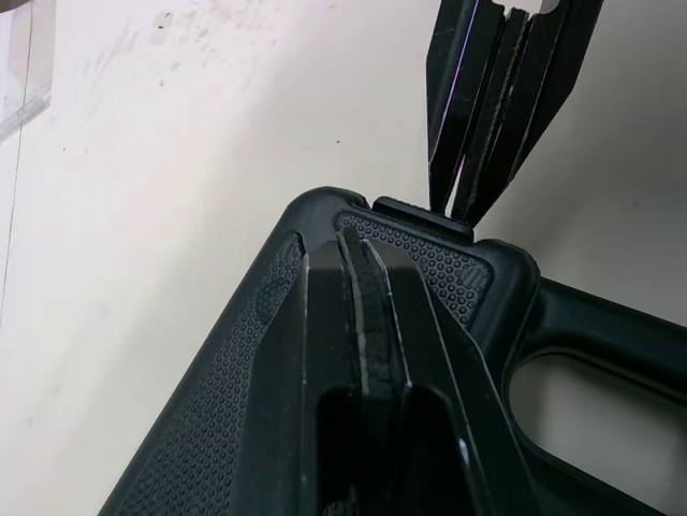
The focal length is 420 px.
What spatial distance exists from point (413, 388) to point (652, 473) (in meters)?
0.09

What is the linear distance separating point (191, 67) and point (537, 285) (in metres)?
0.31

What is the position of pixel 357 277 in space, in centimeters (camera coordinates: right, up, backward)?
(0.2, -0.3, -7.1)

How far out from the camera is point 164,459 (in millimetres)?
101

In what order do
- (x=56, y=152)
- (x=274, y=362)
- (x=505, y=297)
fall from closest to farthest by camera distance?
(x=274, y=362) < (x=505, y=297) < (x=56, y=152)

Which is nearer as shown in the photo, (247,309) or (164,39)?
(247,309)

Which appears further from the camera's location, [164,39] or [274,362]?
[164,39]

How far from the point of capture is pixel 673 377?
0.09 m

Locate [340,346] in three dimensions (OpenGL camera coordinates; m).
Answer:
(0.000, -0.012, -0.059)

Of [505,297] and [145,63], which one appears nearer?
[505,297]

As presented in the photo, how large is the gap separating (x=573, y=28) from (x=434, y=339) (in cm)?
8.7

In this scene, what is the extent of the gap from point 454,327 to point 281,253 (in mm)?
65

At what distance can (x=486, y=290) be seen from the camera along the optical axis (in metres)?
0.10

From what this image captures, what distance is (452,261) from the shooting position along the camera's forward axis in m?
0.10

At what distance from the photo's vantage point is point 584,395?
10.9 cm

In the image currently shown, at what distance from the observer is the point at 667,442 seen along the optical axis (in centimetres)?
10.1

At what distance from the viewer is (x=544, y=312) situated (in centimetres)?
10.1

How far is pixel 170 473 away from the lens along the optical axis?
0.325 feet

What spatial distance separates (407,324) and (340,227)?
0.06 meters

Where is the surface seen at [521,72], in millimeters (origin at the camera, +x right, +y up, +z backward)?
(43, 45, -101)

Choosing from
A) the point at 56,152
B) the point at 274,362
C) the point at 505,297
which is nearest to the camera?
the point at 274,362

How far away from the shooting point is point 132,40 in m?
0.38

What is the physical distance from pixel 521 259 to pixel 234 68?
25.9 centimetres
